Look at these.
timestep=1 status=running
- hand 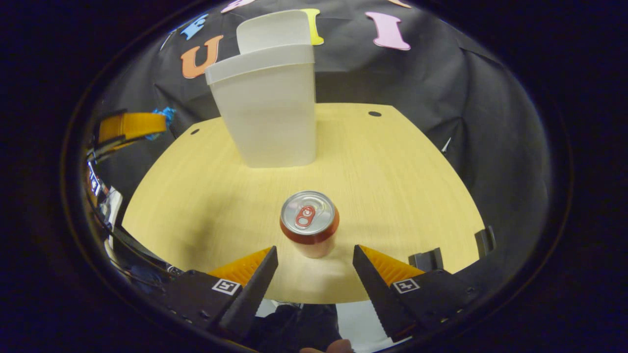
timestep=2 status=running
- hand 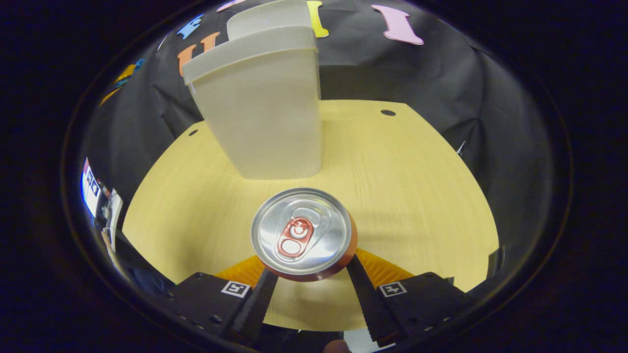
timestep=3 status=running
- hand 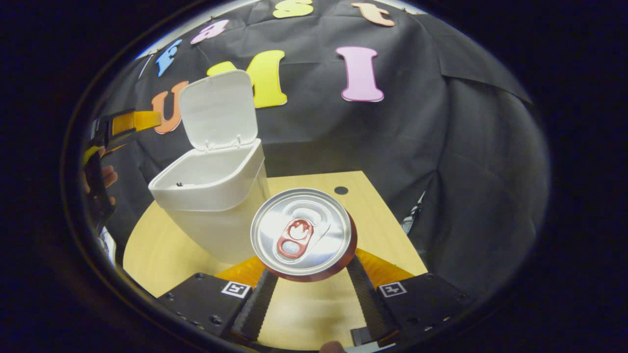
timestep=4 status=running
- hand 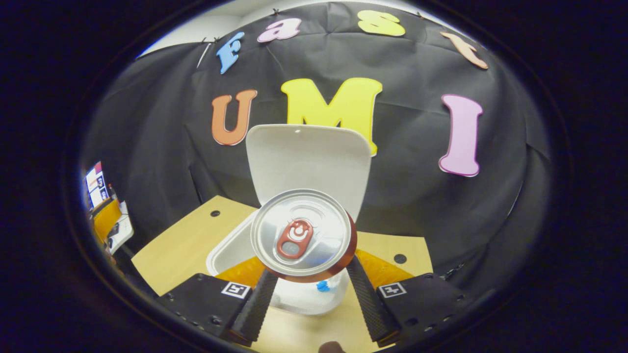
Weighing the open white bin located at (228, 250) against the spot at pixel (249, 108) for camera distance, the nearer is the open white bin located at (228, 250).
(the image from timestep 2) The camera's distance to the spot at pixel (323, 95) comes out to 55.6 cm.
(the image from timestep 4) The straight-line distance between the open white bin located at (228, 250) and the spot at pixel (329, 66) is 64.0 cm.
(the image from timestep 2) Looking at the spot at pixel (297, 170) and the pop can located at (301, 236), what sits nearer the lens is the pop can located at (301, 236).
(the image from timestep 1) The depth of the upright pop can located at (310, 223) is 13.5 cm.
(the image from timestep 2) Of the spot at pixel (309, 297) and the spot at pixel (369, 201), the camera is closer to the spot at pixel (309, 297).
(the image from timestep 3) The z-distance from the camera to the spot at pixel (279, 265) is 7.7 cm.
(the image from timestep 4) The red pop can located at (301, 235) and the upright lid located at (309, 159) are 14.1 cm apart.
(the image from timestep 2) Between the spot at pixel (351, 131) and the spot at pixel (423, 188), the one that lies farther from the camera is the spot at pixel (351, 131).
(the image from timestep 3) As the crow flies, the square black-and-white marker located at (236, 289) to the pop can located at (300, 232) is 5.6 cm.
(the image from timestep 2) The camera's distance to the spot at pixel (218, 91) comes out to 14.4 cm.
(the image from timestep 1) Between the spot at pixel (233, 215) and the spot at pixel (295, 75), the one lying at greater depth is the spot at pixel (233, 215).
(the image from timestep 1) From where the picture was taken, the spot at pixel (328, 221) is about 13.4 cm away.
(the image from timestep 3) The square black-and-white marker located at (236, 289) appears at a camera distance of 5.7 cm.
